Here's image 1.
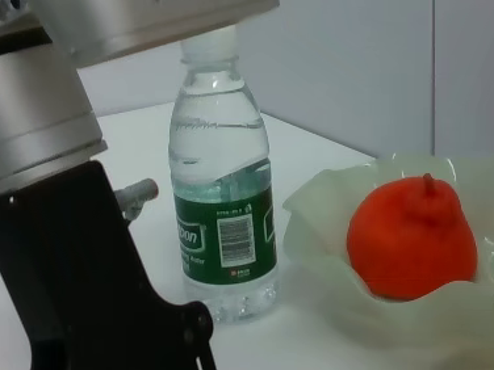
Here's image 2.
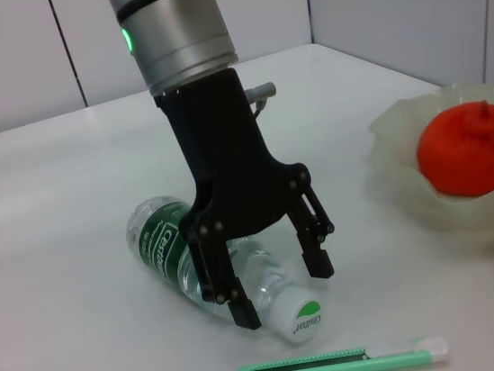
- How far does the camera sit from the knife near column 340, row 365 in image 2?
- 32.4 cm
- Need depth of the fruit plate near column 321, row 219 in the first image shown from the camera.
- 52.4 cm
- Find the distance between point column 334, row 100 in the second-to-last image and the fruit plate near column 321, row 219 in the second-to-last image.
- 28.7 cm
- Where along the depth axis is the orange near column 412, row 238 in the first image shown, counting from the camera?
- 47.7 cm
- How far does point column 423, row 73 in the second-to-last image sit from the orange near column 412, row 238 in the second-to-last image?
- 22.7 cm
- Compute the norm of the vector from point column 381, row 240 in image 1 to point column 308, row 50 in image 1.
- 36.6 cm
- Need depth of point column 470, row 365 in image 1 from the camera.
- 43.0 cm
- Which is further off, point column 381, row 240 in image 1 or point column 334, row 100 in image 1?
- point column 334, row 100 in image 1
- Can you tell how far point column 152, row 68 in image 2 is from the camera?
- 30.0 cm
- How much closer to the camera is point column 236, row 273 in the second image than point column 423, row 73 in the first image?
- 30.0 cm
